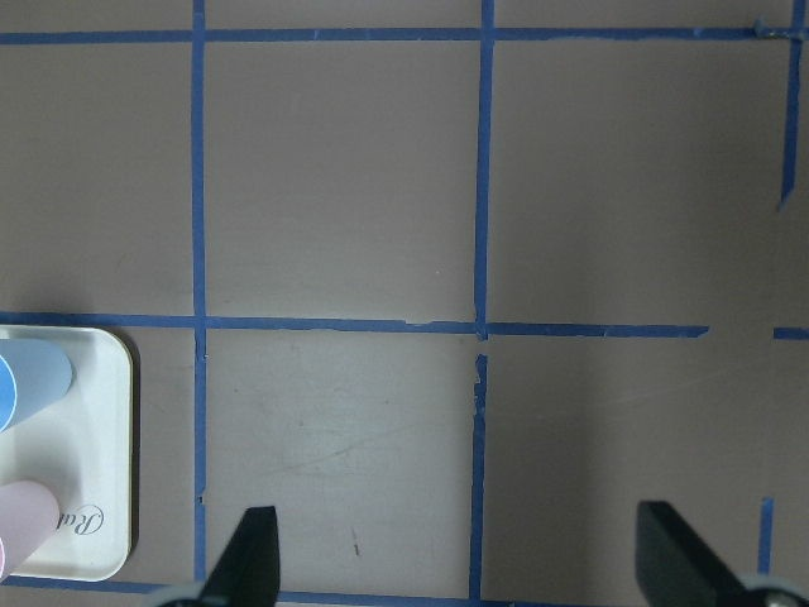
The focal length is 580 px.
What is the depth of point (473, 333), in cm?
49.0
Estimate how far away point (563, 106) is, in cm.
47.4
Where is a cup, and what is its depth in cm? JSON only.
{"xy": [34, 367], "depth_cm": 45.6}
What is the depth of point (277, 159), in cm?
48.9
